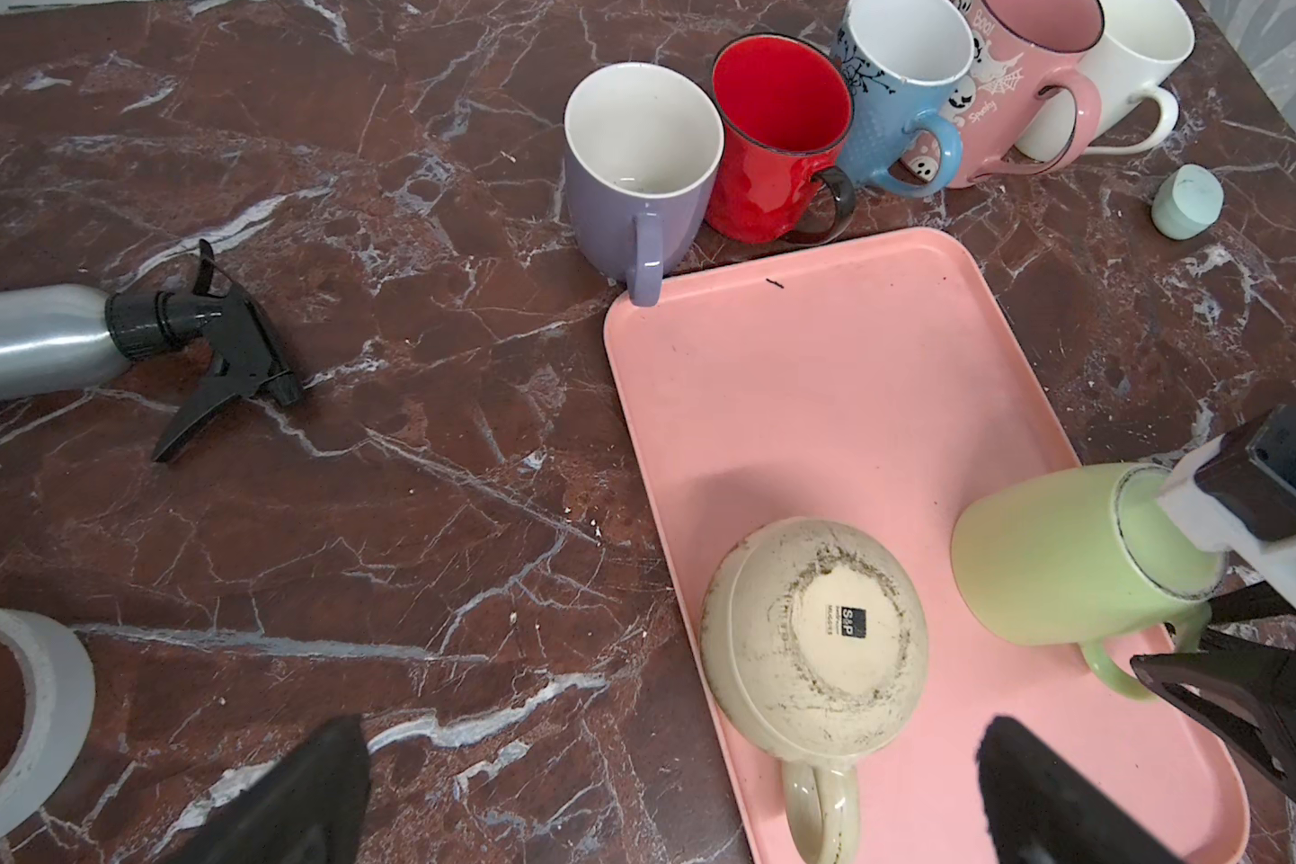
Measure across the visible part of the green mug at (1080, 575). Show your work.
True size ≈ 10.0 cm
Endpoints: (1048, 644), (1133, 464)
Size in pixels = √((1133 - 1048)² + (644 - 464)²) = 199 px
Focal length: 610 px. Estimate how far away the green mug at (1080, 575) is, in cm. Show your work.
Distance = focal length · true size / size in pixels = 610 · 10.0 / 199 = 30.7 cm
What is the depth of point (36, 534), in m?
0.291
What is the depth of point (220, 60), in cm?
40.2
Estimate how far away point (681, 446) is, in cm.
35.6
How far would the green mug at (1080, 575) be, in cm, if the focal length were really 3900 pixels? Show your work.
Distance = focal length · true size / size in pixels = 3900 · 10.0 / 199 = 196.0 cm
